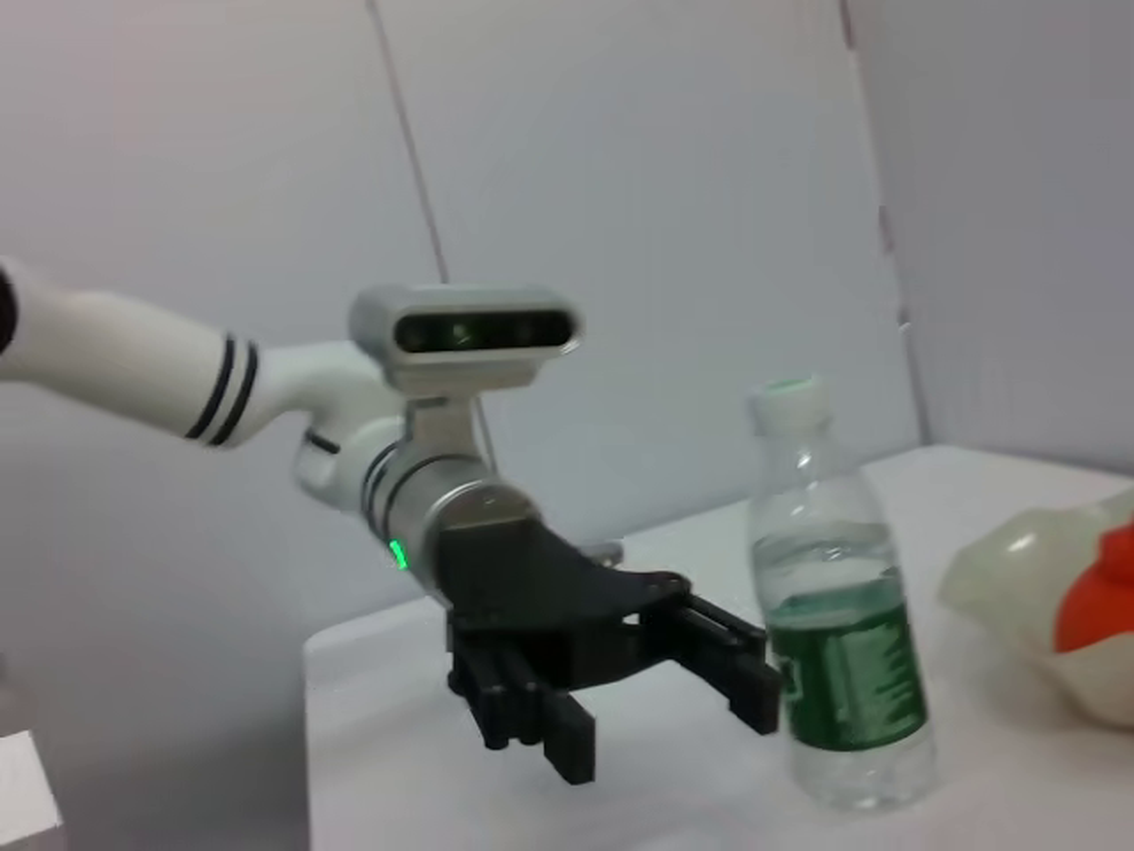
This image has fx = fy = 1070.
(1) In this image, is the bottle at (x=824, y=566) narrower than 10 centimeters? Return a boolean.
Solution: True
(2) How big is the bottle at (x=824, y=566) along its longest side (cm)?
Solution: About 17.5 centimeters
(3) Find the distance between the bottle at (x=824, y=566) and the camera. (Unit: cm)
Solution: About 42.6 centimeters
